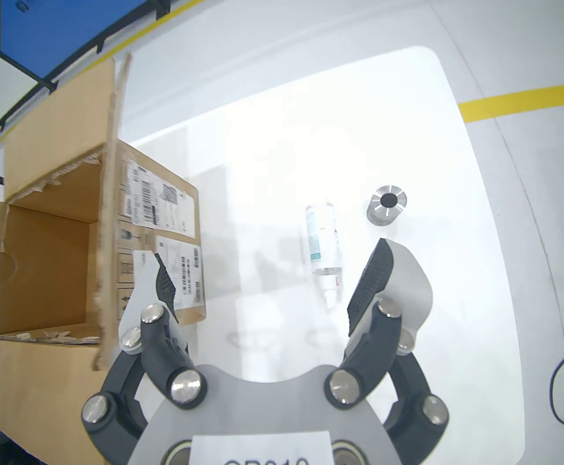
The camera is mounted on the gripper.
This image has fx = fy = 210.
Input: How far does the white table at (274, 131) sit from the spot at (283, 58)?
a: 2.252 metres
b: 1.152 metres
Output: b
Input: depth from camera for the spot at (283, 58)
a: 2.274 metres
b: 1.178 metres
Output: b
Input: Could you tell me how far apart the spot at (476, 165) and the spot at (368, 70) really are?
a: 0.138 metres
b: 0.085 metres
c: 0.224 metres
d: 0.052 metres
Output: c
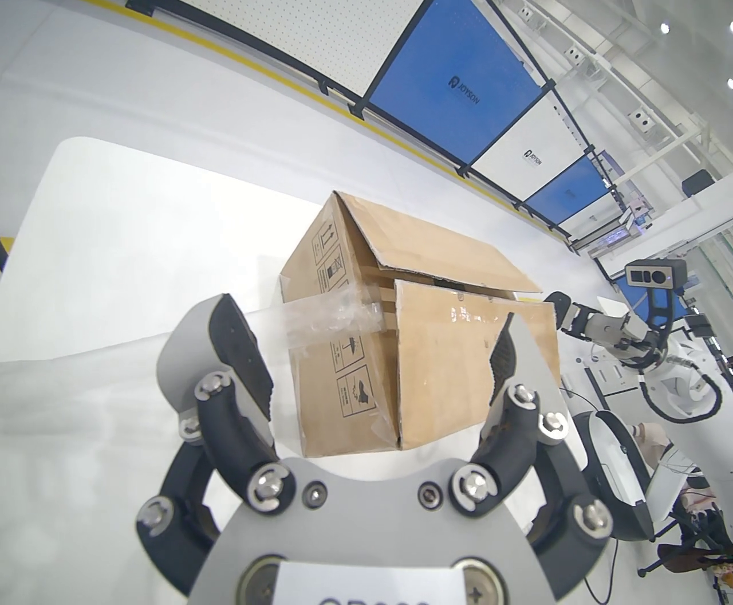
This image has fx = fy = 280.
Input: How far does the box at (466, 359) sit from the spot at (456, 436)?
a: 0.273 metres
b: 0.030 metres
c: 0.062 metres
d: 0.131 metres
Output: a
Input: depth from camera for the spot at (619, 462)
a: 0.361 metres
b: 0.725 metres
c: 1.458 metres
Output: c
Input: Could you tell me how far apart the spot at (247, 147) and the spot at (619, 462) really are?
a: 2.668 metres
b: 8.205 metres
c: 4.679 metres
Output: a
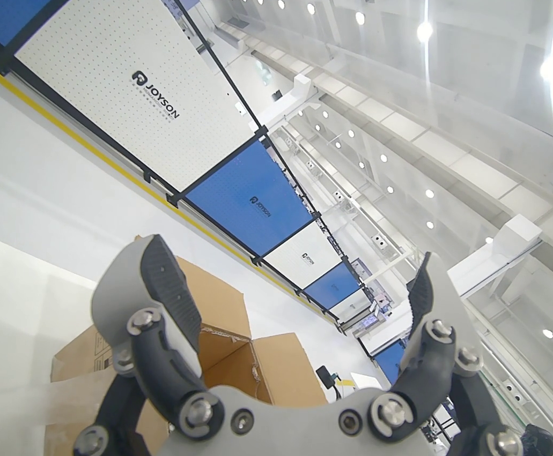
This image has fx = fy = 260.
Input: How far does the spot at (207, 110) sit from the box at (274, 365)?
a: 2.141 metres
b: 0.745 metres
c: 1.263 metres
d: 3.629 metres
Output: a
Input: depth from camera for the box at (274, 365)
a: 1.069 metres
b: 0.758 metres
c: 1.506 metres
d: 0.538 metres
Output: d
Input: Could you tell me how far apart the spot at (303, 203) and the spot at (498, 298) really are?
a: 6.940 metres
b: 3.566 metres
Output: a
